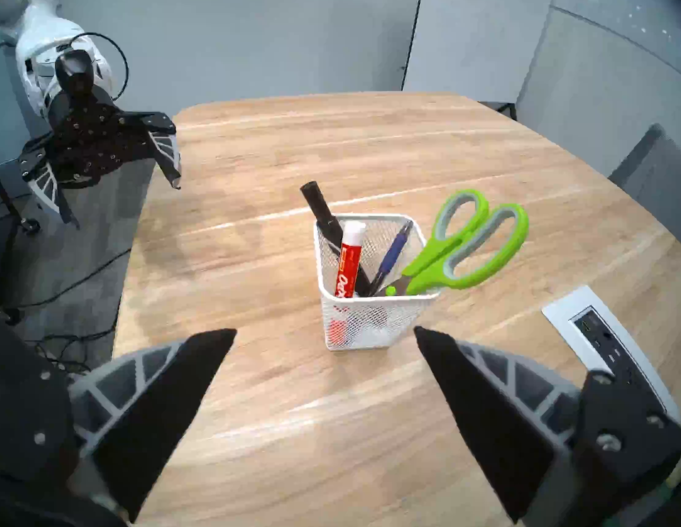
**Question:** distance from camera to the scissors seen at (463, 246)? Answer in millimetres. Use a full sentence.
**Answer:** Measured from the camera, the scissors seen at (463, 246) are 211 mm away.

**Question:** Camera distance of the point at (530, 23)? Answer in millimetres. Use a full sentence.
**Answer:** Relative to the camera, the point at (530, 23) sits at a depth of 1852 mm.

**Question:** whether the red-and-white marker seen at (347, 264) is farther from the viewer than the flat grey outlet panel seen at (597, 340)
**Answer:** No

**Question:** Give the depth of the black marker seen at (321, 217) relative to the camera. Answer in millimetres. Use a full sentence.
**Answer:** In this image, the depth of the black marker seen at (321, 217) is roughly 251 mm.

**Question:** distance camera the pen holder seen at (374, 319)
Answer in millimetres. Use a full sentence.
**Answer:** The camera is separated from the pen holder seen at (374, 319) by 241 mm.

**Question:** Which is the more distant of the point at (301, 16) and the point at (529, 54)? Use a full sentence.
**Answer:** Between the point at (301, 16) and the point at (529, 54), the one lying at greater depth is the point at (529, 54).

**Question:** which is deeper the point at (195, 389) or the point at (588, 129)
Use a full sentence.
**Answer:** Of the pair the point at (195, 389) and the point at (588, 129), the one farther out is the point at (588, 129).

**Question:** Checking: how far is the point at (583, 54) from my camera right now? Answer in millimetres. Use a full sentence.
**Answer:** The camera sees the point at (583, 54) at a depth of 1762 mm.

